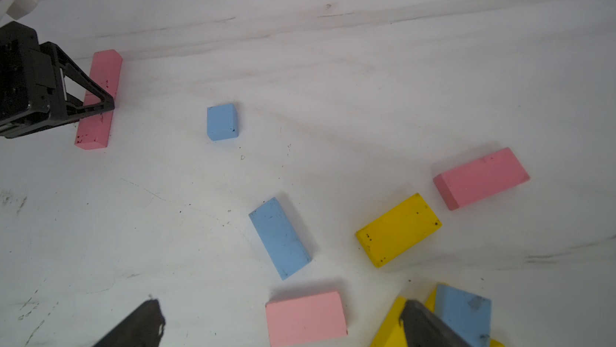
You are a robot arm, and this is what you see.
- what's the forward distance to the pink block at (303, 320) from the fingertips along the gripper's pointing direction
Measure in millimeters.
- 64mm
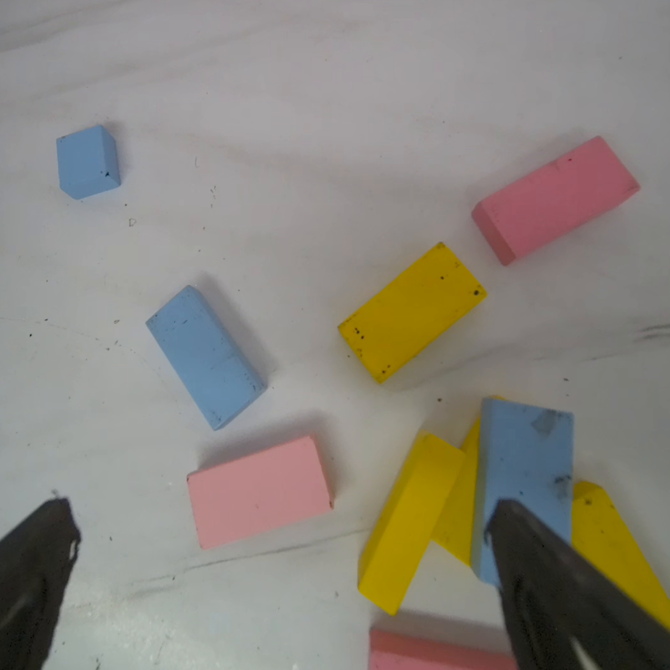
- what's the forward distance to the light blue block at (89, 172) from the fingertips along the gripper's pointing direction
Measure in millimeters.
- 174mm
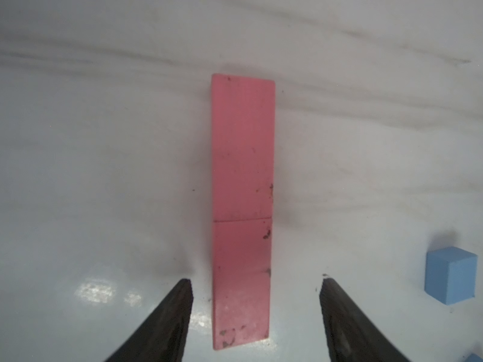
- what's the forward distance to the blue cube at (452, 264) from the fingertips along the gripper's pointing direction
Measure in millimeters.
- 34mm
